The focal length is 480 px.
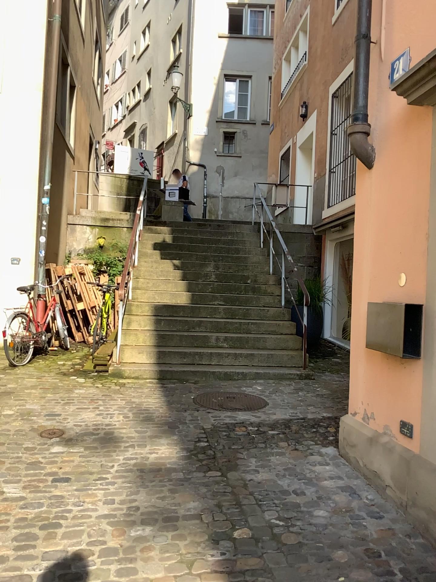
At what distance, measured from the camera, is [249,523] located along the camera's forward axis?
2426mm

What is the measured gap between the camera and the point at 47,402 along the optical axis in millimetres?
4320

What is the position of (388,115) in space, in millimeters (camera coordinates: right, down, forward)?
(1023, -1046, 2912)

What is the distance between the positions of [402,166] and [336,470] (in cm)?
191

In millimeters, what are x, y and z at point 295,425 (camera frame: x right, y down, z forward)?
(614, 1093, 3883)

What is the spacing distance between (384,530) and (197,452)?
1328mm

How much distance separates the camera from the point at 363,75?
3266mm

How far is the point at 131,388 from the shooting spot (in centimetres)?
481

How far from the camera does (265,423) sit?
3941 mm

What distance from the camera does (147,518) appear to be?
2.44m

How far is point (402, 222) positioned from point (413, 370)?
2.76 ft

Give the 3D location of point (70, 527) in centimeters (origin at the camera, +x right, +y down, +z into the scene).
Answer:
(-72, 115, 234)

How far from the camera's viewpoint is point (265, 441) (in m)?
3.54

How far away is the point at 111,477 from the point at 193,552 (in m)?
0.88

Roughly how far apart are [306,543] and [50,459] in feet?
5.65

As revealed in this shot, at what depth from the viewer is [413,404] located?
2574mm

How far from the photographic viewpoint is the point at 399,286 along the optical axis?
9.12ft
